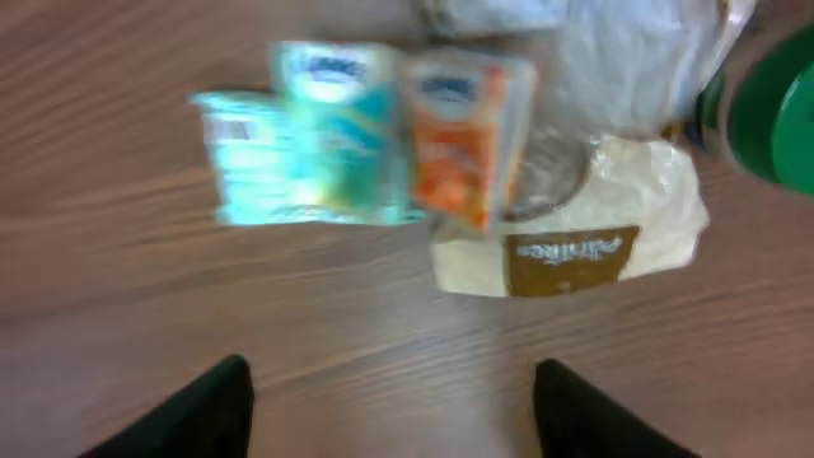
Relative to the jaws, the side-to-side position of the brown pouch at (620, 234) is 11 cm right.
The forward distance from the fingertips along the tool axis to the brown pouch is 11 cm.
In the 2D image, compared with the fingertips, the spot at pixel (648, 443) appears lower.
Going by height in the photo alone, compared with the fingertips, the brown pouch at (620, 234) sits higher.
